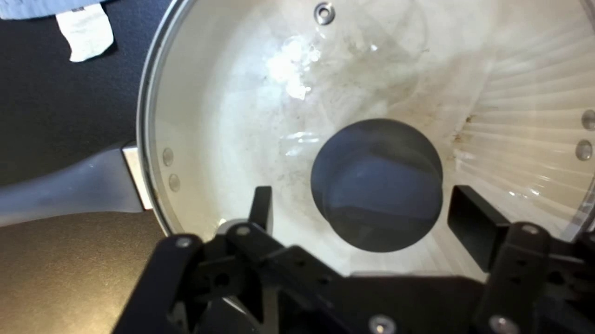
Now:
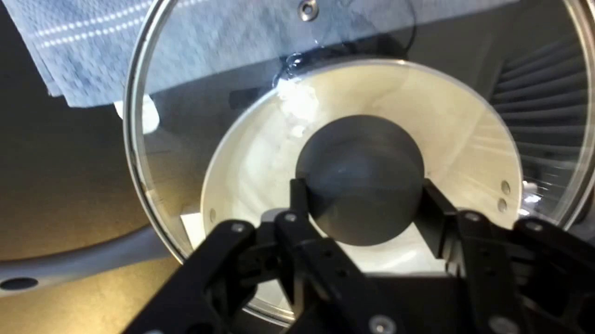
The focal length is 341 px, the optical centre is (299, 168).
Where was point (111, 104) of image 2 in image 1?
[52, 16]
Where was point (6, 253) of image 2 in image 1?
out of view
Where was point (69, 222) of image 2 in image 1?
[6, 179]
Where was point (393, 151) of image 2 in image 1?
moved
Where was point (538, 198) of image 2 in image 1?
out of view
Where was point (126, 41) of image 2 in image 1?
out of view
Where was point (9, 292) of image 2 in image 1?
out of view
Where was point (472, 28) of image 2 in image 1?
out of view
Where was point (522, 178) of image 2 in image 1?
out of view
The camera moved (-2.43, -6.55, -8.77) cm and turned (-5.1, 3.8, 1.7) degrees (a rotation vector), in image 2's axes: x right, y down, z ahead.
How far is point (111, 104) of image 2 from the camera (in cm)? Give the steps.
In image 1: (52, 16)
Lens distortion: small
Corrected for the turn = (52, 16) rotated by (5.1, -3.8, -1.7) degrees = (-3, -23)
Disparity in y = -23 − 104 = -127 px
Pixels from centre = -23 − 168 = -191 px
Depth = (focal length × move down − pixels from centre × move ahead) ÷ disparity = (341 × (-6.55) − (-191) × (-8.77)) ÷ (-127) = (-2233.55 − 1675.07) ÷ (-127) = -3908.62 ÷ (-127) = 30.8 cm
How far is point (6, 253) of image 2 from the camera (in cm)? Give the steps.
In image 1: out of view, so can't triangulate
Estimated depth ≈ 38.0 cm
